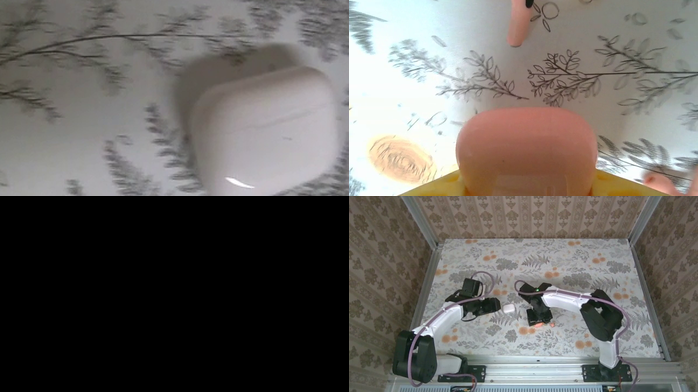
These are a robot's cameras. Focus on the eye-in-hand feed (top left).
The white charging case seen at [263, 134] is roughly 6 centimetres across.
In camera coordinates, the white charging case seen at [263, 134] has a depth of 15 centimetres.
